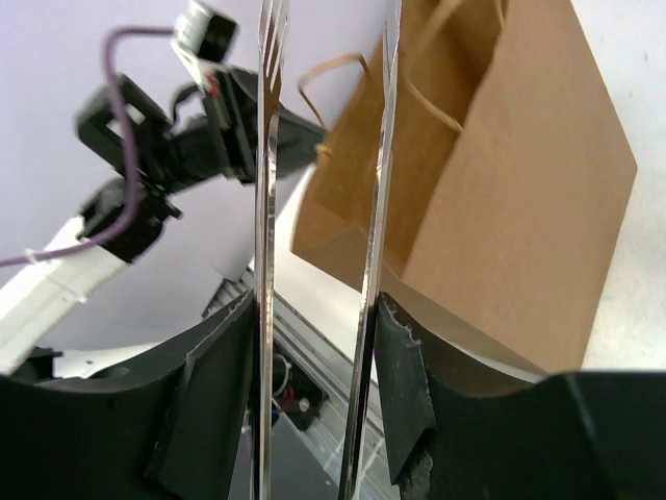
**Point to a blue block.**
The camera can't see the blue block from here.

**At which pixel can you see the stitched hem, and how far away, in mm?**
I can't find the stitched hem in this picture.

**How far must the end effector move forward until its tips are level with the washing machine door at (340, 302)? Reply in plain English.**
I don't see the washing machine door anywhere in the frame.

